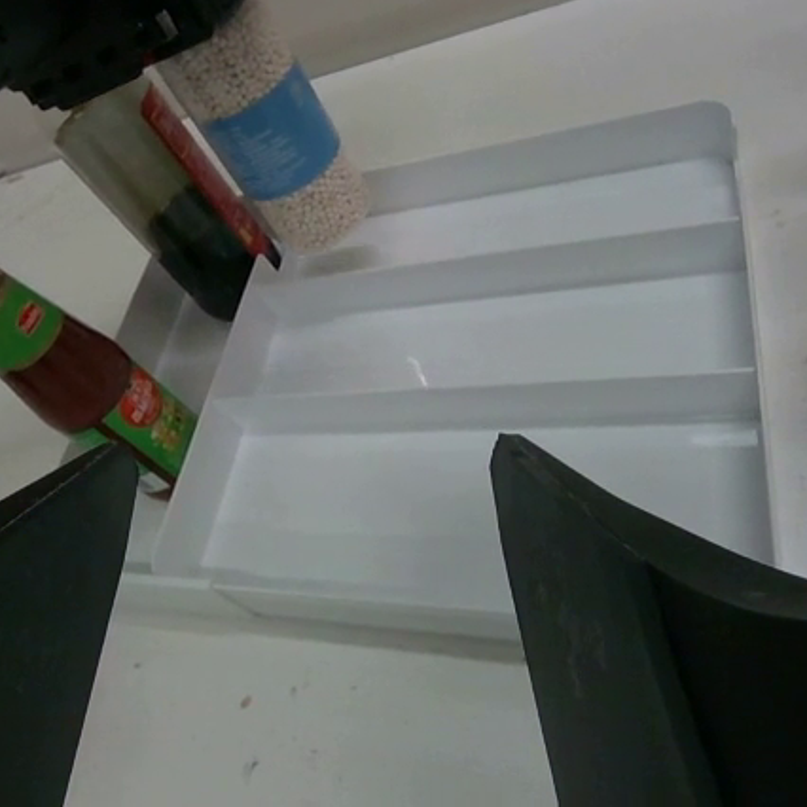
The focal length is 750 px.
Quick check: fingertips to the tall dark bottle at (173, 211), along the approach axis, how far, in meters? 0.253 m
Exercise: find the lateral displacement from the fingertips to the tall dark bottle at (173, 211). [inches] Left by 3.4 in
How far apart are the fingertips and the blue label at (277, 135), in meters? 0.236 m
